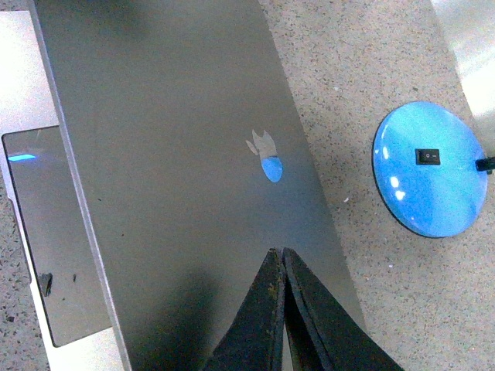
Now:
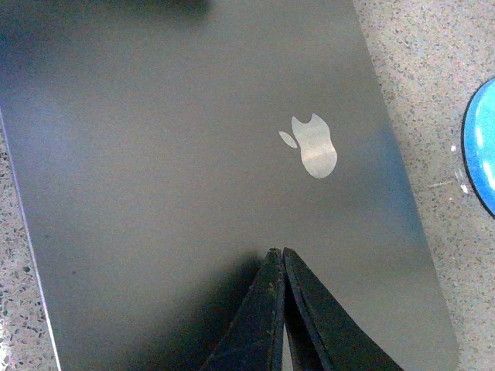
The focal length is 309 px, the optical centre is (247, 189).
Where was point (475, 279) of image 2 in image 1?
[384, 274]
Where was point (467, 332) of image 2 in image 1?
[378, 318]
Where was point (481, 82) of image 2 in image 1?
[388, 111]
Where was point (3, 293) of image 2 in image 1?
out of view
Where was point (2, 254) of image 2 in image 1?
out of view
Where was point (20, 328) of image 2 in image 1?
out of view
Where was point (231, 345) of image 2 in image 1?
on the gripper
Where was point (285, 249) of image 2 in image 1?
on the gripper
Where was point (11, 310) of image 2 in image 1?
out of view
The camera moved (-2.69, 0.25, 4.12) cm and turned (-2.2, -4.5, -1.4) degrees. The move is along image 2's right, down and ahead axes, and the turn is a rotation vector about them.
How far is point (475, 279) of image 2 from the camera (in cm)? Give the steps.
Match in image 1: (384, 274)
Lens distortion: small
Corrected for the turn = (384, 274) rotated by (2.2, 4.5, 1.4) degrees = (410, 268)
Parallax in x = 410 - 475 = -65 px
Pixels from centre = 410 - 247 = 163 px
Depth = (focal length * move right - pixels from centre * move ahead) / parallax = (309 * (-2.69) - 163 * 4.12) / (-65) = (-831.21 - 671.56) / (-65) = -1502.77 / (-65) = 23.1 cm
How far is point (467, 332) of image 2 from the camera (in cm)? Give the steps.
Match in image 1: (378, 318)
Lens distortion: small
Corrected for the turn = (378, 318) rotated by (2.2, 4.5, 1.4) degrees = (402, 312)
Parallax in x = 402 - 467 = -65 px
Pixels from centre = 402 - 247 = 155 px
Depth = (focal length * move right - pixels from centre * move ahead) / parallax = (309 * (-2.69) - 155 * 4.12) / (-65) = (-831.21 - 638.6) / (-65) = -1469.81 / (-65) = 22.6 cm
